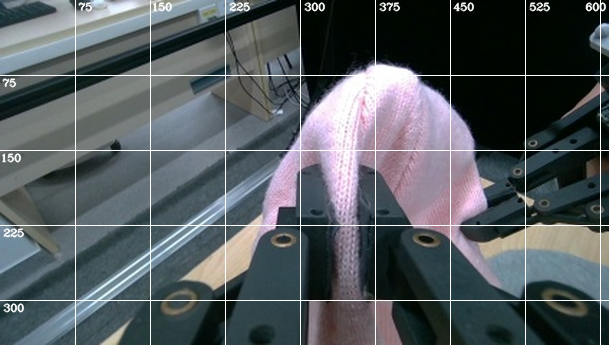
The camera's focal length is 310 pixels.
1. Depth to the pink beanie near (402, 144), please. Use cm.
12.5 cm
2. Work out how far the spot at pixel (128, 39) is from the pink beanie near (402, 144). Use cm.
124.7 cm
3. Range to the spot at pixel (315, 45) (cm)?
153.8 cm
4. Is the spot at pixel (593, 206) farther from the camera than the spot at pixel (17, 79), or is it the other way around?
the spot at pixel (17, 79)
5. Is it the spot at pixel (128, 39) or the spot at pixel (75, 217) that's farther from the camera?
the spot at pixel (75, 217)
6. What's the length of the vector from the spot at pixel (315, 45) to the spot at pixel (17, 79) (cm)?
114.9 cm
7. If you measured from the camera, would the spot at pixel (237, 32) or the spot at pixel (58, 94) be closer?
the spot at pixel (58, 94)
